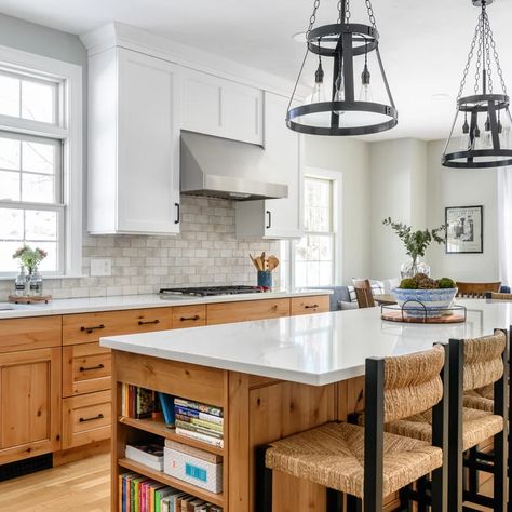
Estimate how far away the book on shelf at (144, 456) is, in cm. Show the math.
Edge pixels: (125, 457), (163, 457)
Physical span ≈ 13.6 cm
Span in pixels = 163 - 125 = 38 px
Focal length ≈ 600 px
Distance = focal length × physical span / span in pixels = 600 × 13.6 / 38 = 214.7 cm
